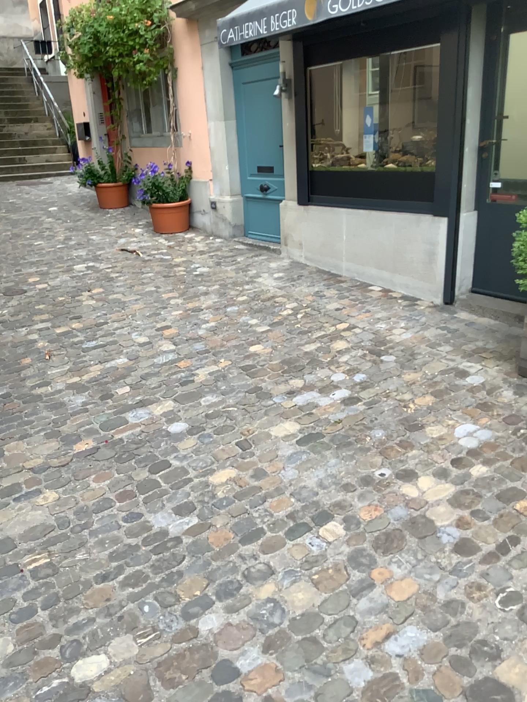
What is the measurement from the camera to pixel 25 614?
192 cm

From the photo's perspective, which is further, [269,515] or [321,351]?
[321,351]

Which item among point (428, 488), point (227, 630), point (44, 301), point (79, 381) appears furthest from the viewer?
point (44, 301)

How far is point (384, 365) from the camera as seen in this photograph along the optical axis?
11.5ft

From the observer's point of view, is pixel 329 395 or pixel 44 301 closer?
pixel 329 395

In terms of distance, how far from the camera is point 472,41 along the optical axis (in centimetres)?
384

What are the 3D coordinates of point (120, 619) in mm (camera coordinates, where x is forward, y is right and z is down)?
(1879, -457, 892)

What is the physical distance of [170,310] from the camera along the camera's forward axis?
15.0 ft

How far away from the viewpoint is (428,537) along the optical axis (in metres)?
2.16

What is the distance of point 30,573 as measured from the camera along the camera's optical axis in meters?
2.09

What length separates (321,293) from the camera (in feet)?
15.8

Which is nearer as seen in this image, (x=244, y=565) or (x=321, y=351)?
(x=244, y=565)

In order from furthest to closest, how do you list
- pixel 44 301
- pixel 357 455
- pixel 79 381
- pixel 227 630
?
1. pixel 44 301
2. pixel 79 381
3. pixel 357 455
4. pixel 227 630

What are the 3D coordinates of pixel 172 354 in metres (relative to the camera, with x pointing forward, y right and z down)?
(3.81, -0.58, 0.07)

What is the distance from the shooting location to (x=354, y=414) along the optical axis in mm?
3006

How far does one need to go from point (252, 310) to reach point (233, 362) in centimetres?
95

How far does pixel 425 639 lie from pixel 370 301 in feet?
10.2

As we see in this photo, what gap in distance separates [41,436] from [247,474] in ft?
3.69

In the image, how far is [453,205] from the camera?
417 centimetres

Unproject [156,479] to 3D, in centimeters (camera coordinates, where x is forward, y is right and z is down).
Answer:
(258, -47, 60)

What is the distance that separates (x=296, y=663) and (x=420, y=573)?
56cm

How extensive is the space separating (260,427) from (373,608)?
1.19 m

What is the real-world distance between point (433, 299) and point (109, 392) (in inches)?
98.7
